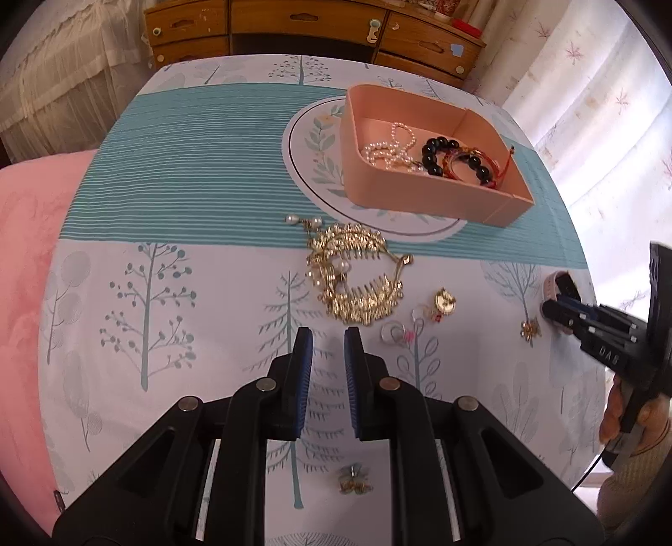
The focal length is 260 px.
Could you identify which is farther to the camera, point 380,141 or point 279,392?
point 380,141

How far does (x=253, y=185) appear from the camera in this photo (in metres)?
0.20

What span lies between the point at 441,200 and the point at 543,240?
0.18m

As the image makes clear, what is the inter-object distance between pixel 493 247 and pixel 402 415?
21.2cm

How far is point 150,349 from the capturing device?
135mm

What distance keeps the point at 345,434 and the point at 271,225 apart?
153 millimetres

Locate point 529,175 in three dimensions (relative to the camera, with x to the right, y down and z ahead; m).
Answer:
(0.303, -0.133, 0.286)

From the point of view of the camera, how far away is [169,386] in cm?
12.9

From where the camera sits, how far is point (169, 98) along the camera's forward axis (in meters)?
0.23

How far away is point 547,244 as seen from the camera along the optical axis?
0.23 meters

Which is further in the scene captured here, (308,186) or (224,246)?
(308,186)

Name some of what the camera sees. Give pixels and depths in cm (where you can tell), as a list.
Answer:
- gold pendant [444, 300]: 17.9 cm
- wooden dresser [310, 25]
- pink box [432, 197]: 18.8 cm
- gold hair comb [355, 277]: 17.8 cm
- small gold flower [530, 330]: 18.4 cm
- pink smartwatch [559, 290]

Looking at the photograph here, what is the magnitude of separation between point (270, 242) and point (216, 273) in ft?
0.14

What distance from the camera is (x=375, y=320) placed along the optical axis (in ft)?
0.55

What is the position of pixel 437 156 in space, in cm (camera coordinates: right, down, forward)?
(11.7, -11.5, 24.4)

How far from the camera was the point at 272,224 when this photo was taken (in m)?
0.18

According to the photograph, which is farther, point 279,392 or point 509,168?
point 509,168

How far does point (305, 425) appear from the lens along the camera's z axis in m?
0.14
